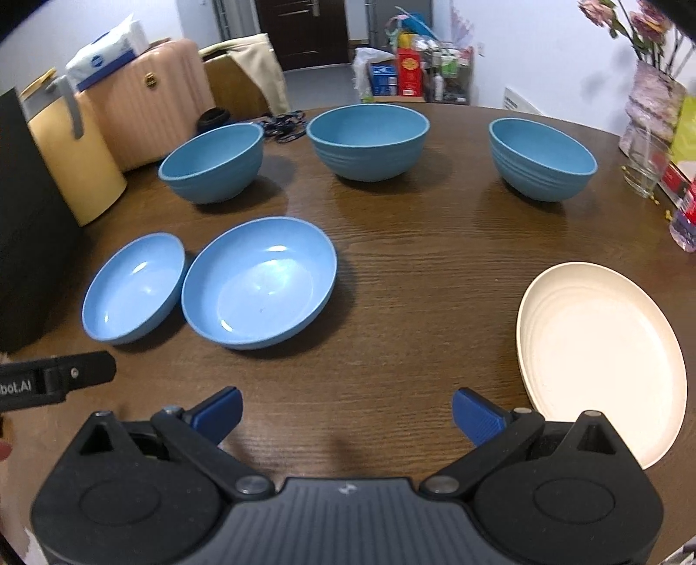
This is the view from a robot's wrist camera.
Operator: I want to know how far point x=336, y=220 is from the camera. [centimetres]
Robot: 35 centimetres
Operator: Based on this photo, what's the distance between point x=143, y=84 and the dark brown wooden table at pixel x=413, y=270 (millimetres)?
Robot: 551 millimetres
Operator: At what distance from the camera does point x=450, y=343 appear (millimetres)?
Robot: 249 millimetres
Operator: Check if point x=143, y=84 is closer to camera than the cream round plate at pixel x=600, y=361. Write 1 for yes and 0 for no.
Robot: 0
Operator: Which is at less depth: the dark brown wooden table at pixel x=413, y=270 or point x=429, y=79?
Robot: The dark brown wooden table at pixel x=413, y=270
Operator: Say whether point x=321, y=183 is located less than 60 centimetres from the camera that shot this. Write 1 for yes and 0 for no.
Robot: 1
